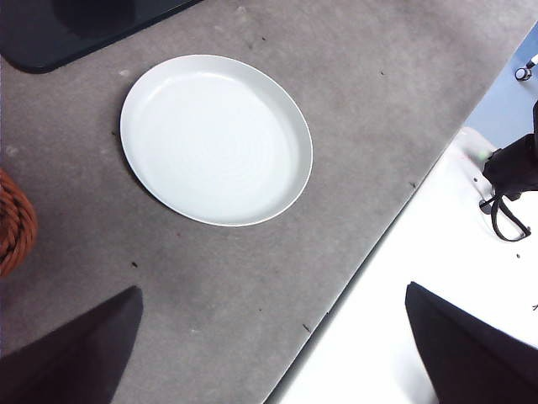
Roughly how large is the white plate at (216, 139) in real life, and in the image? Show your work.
Real span: about 19.0 cm
Edge pixels: (127, 96), (306, 185)
Span in the image = sqrt((306 - 127)^2 + (185 - 96)^2) = 200 px
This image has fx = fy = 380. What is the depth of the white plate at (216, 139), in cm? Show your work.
Distance = focal length * real span / span in the image = 380 * 19.0 / 200 = 36.1 cm
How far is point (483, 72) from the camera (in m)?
0.603
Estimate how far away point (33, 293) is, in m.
0.283
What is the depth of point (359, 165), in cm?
44.2
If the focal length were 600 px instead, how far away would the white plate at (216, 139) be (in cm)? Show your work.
Distance = focal length * real span / span in the image = 600 * 19.0 / 200 = 57.0 cm
